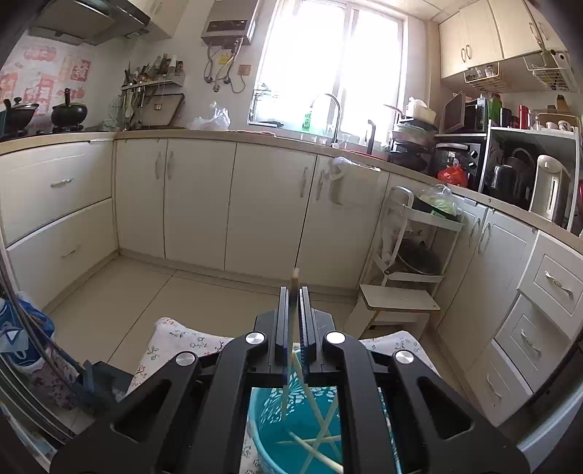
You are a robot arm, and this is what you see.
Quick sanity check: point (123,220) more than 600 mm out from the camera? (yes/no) yes
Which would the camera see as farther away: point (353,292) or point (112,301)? Point (353,292) is more distant.
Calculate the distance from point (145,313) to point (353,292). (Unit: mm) About 1109 mm, straight-line.
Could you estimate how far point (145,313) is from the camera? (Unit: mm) Roughly 837 mm.
